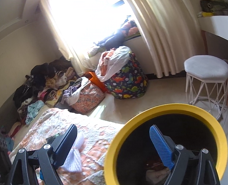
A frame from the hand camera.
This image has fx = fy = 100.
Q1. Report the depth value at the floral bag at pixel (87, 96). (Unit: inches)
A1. I'd estimate 55.9 in.

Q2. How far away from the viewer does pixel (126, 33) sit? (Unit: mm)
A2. Around 1152 mm.

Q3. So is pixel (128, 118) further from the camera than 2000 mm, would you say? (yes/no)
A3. No.

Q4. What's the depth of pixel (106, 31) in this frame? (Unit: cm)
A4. Estimated at 151.3 cm.

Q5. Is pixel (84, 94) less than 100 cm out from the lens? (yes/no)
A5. No.

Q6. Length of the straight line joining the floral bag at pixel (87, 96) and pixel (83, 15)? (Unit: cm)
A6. That's roughly 154.3 cm.

